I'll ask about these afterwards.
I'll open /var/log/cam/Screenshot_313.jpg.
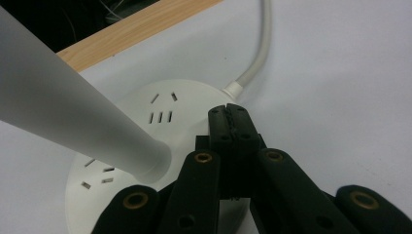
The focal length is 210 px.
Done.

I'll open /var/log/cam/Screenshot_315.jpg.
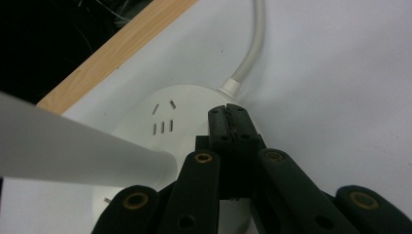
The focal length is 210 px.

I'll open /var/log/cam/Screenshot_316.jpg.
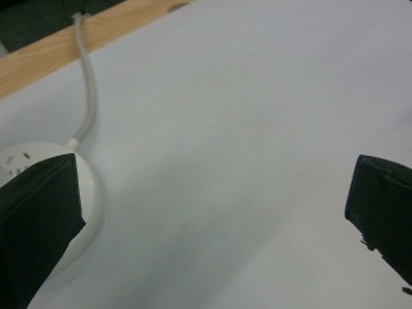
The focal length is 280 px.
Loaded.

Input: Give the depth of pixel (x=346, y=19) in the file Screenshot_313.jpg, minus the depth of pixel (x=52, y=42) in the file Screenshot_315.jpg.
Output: -97.9 centimeters
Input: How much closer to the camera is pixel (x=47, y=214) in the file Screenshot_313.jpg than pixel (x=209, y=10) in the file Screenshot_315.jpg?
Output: 4.1 centimeters
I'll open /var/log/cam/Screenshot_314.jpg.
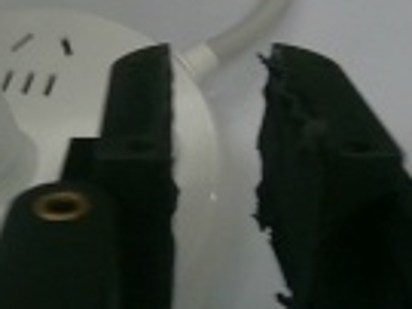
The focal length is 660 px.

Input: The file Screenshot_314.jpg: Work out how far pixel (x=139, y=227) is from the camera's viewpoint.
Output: 8.1 centimeters
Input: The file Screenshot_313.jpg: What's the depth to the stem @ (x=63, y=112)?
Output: 6.1 centimeters
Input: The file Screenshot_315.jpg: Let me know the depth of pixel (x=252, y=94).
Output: 14.9 centimeters
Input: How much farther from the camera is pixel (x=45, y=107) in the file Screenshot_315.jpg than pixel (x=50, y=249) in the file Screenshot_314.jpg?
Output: 25.7 centimeters
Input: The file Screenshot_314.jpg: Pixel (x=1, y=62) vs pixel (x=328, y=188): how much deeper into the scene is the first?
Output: 10.6 centimeters
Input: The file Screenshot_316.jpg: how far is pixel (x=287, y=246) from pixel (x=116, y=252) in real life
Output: 14.0 centimeters
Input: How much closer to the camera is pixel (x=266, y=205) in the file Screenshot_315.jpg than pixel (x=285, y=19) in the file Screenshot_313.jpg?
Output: 11.5 centimeters
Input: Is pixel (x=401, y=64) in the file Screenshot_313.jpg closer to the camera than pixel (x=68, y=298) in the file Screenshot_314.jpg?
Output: no
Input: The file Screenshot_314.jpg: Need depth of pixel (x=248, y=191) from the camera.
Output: 19.5 centimeters
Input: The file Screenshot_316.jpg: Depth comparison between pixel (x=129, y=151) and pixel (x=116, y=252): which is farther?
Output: pixel (x=129, y=151)
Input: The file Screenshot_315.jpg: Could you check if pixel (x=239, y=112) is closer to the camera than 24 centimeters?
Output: yes
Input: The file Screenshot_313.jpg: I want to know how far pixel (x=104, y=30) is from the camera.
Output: 29.8 centimeters
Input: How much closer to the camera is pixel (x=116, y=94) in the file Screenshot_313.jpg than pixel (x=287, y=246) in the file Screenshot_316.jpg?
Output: 3.6 centimeters
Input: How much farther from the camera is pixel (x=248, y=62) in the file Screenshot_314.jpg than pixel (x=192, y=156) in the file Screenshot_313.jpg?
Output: 14.7 centimeters
